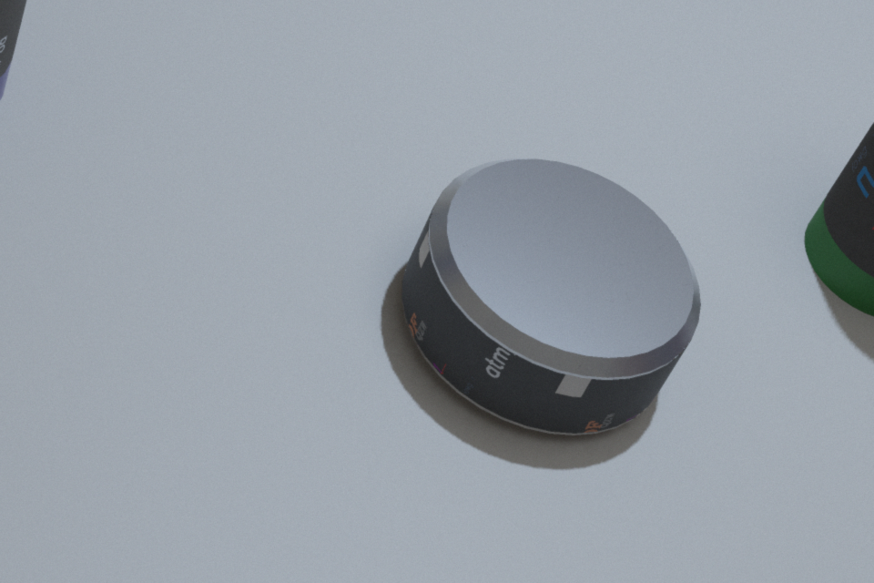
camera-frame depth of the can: 62 cm
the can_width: 8 cm
